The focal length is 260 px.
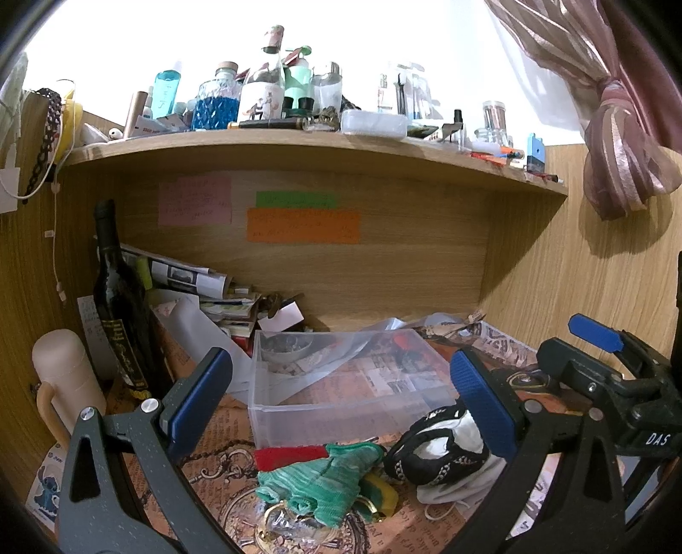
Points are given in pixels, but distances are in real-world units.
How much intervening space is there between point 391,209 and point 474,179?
174mm

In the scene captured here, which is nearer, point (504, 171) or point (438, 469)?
point (438, 469)

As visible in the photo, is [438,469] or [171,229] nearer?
[438,469]

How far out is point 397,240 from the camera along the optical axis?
503 millimetres

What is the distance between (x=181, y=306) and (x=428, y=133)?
1.258ft

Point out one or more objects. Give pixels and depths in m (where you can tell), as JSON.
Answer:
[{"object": "clear plastic bin", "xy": [341, 383]}, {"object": "black-and-white cloth pouch", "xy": [439, 452], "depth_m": 0.172}, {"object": "red cuff", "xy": [290, 457], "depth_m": 0.208}, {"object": "cluttered shelf", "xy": [299, 139], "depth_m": 0.223}, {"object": "dark wine bottle", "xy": [121, 307], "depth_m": 0.213}, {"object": "beige flask", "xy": [63, 378]}]

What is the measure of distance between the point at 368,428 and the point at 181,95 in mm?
627

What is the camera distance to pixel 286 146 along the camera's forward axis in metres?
0.236

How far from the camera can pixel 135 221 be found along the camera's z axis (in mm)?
376

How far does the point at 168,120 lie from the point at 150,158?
50mm

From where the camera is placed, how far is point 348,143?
232 mm

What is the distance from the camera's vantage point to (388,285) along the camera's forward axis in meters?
0.525

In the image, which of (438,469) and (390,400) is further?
(390,400)

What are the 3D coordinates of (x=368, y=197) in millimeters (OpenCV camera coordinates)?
(51, -142, 467)

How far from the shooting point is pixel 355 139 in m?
0.231

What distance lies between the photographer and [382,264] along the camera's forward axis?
510mm

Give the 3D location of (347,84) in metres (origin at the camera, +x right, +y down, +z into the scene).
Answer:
(0.013, -0.366, 0.407)

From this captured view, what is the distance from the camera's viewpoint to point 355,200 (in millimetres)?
463
